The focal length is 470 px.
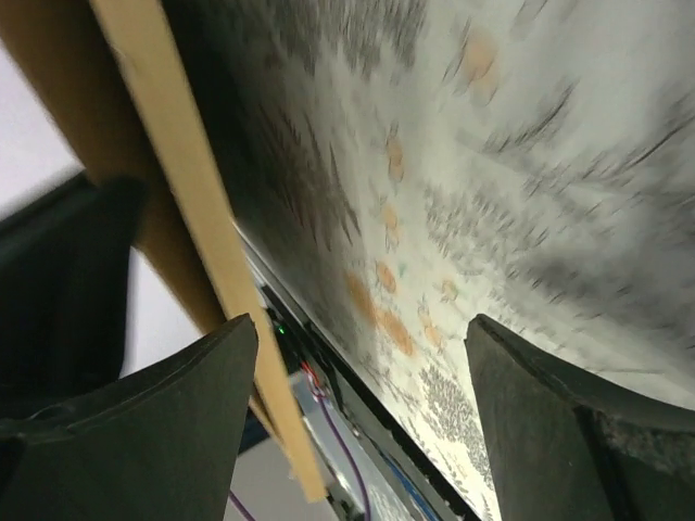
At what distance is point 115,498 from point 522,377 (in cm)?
7.5

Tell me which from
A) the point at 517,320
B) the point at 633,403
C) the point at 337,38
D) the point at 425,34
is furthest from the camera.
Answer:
the point at 337,38

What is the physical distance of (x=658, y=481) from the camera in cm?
5.1

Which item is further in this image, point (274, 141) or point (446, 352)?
point (274, 141)

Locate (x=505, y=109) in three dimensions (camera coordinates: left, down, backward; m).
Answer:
(-0.040, -0.038, -0.117)

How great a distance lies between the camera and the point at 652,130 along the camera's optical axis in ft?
0.284

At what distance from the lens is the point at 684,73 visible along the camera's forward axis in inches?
3.05

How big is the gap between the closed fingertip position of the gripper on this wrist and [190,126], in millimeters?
83

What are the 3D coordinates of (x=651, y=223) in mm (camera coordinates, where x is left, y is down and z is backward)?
(-63, -8, -95)

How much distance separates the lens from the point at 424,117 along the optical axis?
15.0 centimetres

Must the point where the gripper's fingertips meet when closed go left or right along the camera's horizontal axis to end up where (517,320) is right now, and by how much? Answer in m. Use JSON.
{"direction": "right", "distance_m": 0.052}

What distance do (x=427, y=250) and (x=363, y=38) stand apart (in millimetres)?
81

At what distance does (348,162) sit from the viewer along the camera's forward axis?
0.217 meters

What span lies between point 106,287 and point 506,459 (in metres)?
0.145

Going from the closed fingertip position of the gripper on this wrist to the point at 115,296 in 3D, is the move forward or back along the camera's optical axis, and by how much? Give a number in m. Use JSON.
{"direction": "forward", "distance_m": 0.024}

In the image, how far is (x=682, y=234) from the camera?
9.0 centimetres

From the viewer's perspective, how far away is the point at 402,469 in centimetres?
39.5

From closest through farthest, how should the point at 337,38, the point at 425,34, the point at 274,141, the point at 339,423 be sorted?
the point at 425,34, the point at 337,38, the point at 274,141, the point at 339,423

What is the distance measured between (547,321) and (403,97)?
0.280 feet

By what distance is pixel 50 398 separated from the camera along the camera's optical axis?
14.7cm

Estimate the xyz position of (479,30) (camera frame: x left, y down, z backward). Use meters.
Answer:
(-0.032, -0.056, -0.113)

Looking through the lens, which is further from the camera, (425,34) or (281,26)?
(281,26)

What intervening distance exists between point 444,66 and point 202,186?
9.1 centimetres

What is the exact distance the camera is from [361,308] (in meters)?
0.302

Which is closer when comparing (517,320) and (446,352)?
(517,320)

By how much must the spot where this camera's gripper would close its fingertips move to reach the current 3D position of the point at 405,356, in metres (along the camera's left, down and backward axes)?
(-0.029, 0.035, -0.118)

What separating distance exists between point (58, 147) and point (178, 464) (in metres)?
0.671
